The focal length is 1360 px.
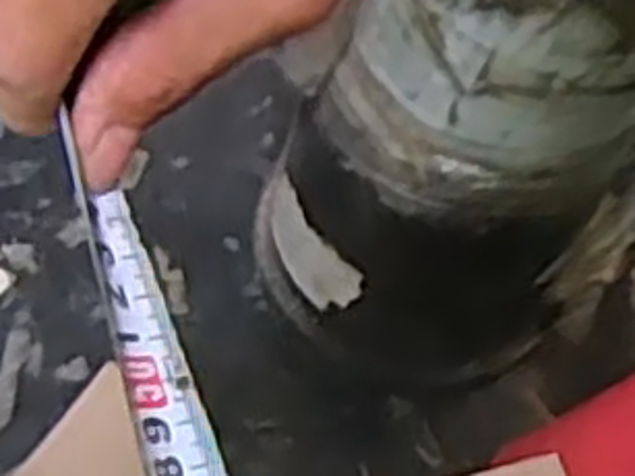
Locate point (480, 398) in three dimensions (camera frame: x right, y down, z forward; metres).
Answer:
(0.163, 0.161, 1.383)

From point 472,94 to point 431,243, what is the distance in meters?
0.265

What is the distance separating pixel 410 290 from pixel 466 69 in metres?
0.338

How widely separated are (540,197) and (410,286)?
198 millimetres

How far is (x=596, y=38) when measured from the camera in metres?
0.946

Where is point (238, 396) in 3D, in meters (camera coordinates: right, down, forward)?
(-0.074, 0.150, 1.290)

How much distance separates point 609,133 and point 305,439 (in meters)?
0.419

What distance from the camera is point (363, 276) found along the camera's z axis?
1265mm

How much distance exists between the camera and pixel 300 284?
1349mm

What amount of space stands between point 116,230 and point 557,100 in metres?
0.746

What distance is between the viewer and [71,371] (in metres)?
1.367

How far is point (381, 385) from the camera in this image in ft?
4.391

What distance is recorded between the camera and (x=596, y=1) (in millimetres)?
911

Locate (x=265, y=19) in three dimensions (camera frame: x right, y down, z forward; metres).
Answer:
(-0.011, -0.044, 0.278)

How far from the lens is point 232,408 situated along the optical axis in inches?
50.38

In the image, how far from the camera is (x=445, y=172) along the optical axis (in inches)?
42.81

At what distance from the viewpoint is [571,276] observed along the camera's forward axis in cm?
123.0
